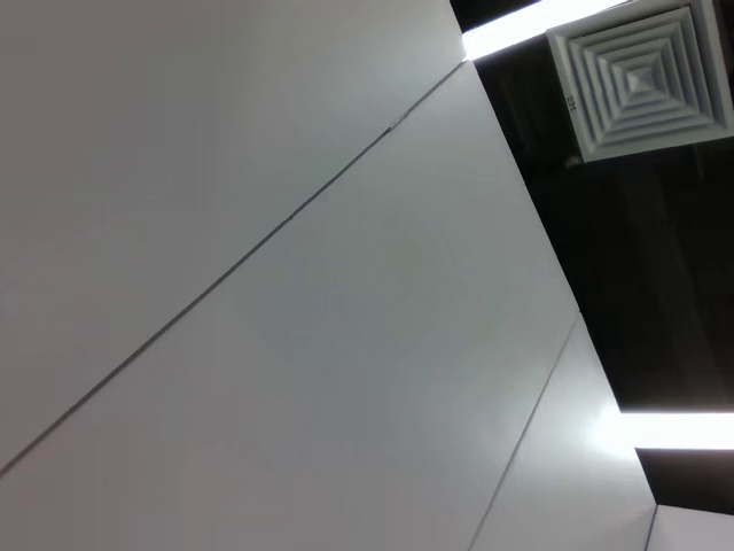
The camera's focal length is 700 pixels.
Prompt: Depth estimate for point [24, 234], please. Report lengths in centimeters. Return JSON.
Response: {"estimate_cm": 43}

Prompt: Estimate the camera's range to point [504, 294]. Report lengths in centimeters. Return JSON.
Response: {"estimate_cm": 84}

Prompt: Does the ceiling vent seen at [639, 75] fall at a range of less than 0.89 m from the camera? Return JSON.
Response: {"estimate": false}

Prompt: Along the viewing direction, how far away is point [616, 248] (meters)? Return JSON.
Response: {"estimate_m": 2.38}

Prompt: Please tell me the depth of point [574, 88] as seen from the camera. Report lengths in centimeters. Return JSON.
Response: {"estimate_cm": 178}

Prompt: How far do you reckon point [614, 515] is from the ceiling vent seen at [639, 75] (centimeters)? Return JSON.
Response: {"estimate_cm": 111}

